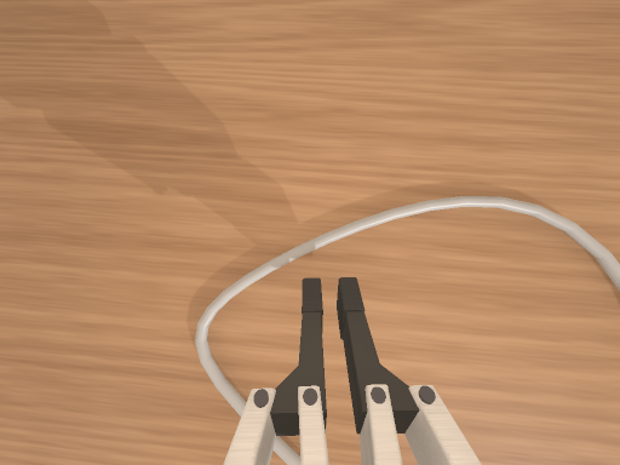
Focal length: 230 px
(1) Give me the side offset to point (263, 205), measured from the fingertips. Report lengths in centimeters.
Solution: Left by 4.0 cm.
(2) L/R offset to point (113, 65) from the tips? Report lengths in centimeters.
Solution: Left by 14.9 cm.
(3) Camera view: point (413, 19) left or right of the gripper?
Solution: Right.
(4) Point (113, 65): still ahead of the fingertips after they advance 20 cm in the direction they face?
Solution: No.
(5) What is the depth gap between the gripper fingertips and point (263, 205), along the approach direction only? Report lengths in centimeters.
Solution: 5.3 cm.
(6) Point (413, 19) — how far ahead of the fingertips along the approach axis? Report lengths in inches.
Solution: 5.0 in.
